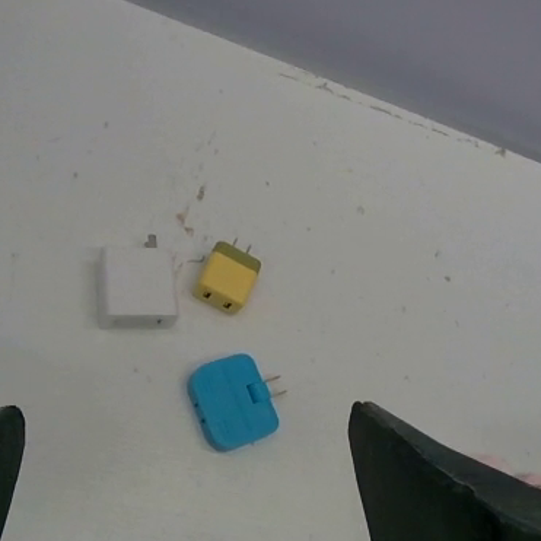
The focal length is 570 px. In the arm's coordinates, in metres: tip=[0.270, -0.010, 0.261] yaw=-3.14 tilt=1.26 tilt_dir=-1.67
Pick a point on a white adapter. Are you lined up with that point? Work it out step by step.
White adapter: pixel (137, 276)
Spot straight below the gripper: (85, 498)
Error right in the picture ≈ 0.021 m
Error up in the picture ≈ 0.155 m
Picture right, in the arm's axes = (cos(yaw), sin(yaw)) = (cos(-3.14), sin(-3.14)) = (-1.000, -0.002)
Picture up, in the arm's axes = (-sin(yaw), cos(yaw)) = (0.002, -1.000)
Move = error right × picture right + error up × picture up = 0.021 × (-1.000, -0.002) + 0.155 × (0.002, -1.000) = (-0.021, -0.155) m
Goal = tip + move = (0.270, -0.010) + (-0.021, -0.155) = (0.249, -0.165) m
Length of the move = √((-0.021)² + (-0.155)²) = 0.156 m
Lined up (within 0.02 m)? 0.156 ≥ 0.02, so no
